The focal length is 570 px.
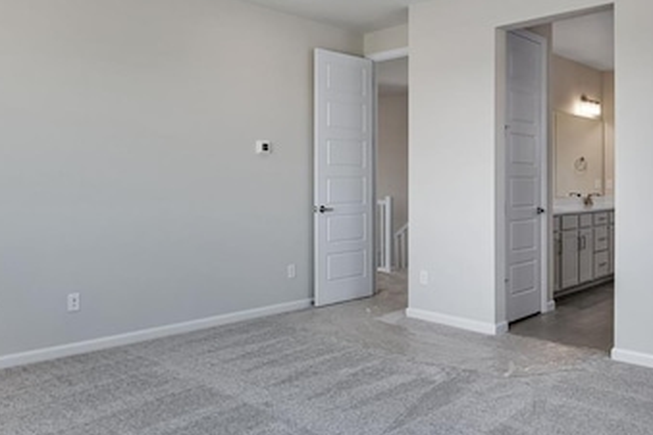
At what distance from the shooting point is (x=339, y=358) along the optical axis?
150 inches

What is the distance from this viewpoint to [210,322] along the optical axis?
479 centimetres

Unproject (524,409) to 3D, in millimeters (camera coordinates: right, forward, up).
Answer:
(1021, 2912, -973)

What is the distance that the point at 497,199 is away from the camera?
14.1 ft

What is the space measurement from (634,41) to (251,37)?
3050mm

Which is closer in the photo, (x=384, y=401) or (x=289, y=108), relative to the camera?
(x=384, y=401)

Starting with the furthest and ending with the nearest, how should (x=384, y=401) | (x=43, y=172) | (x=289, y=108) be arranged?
1. (x=289, y=108)
2. (x=43, y=172)
3. (x=384, y=401)

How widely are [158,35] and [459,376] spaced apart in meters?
3.27

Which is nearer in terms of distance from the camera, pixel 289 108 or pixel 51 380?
pixel 51 380

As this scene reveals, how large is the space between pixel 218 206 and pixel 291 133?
1000 mm

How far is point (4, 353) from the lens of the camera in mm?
3850

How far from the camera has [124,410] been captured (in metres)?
3.08

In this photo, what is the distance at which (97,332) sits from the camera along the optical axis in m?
4.24

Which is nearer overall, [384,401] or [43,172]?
[384,401]

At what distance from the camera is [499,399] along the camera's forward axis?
3.05 meters

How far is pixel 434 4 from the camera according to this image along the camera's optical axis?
4.60 m

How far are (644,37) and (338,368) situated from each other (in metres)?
2.84

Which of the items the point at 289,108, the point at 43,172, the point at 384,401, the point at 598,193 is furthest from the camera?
the point at 598,193

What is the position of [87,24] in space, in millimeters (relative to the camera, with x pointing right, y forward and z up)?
(-1649, 4054, 1359)

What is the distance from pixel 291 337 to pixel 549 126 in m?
2.94

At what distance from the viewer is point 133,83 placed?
4.29 meters

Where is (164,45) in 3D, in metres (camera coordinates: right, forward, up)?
(-1.23, 4.44, 1.34)

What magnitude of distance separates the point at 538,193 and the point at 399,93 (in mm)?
4384
